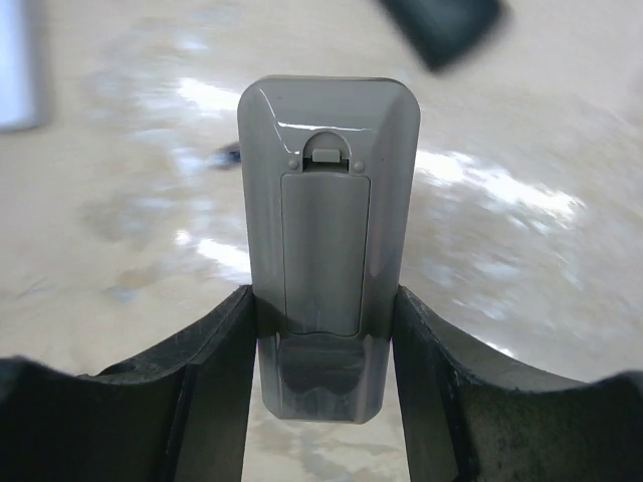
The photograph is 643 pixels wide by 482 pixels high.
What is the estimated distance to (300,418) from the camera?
14.7 centimetres

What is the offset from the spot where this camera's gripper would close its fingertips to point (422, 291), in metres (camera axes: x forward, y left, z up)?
(0.078, -0.055, -0.008)

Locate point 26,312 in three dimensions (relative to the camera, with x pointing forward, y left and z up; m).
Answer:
(0.285, 0.221, -0.048)

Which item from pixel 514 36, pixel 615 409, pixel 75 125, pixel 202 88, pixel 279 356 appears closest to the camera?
pixel 615 409

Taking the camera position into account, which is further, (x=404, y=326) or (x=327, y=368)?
(x=327, y=368)

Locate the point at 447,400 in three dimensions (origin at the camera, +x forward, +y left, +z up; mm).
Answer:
(70, -21, -27)

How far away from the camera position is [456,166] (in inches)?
8.49

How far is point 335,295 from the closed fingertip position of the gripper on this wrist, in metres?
0.028

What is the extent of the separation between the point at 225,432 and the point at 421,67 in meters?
0.201

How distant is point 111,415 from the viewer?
4.8 centimetres

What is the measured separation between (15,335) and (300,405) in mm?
267

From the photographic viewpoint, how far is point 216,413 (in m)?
0.081

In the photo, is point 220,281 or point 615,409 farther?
point 220,281

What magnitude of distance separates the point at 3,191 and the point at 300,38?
236 mm

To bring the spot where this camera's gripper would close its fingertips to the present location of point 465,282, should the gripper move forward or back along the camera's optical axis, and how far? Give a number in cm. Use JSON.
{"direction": "forward", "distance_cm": 7.2}

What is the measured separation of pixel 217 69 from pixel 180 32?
34mm

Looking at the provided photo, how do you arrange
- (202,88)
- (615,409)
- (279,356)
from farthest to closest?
1. (202,88)
2. (279,356)
3. (615,409)

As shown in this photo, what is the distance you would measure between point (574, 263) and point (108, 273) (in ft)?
0.945

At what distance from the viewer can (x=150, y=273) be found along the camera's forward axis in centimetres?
26.1

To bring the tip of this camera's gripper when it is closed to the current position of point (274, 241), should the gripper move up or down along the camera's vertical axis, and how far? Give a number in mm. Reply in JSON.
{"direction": "up", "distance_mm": 20}

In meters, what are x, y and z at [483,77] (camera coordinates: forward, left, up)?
(0.208, -0.082, 0.090)

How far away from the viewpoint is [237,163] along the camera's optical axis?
239mm

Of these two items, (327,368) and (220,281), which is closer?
(327,368)

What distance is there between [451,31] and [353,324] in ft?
0.504

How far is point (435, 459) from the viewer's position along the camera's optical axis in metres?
0.079

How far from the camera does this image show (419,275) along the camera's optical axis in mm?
226

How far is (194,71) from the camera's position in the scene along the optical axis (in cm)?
24.0
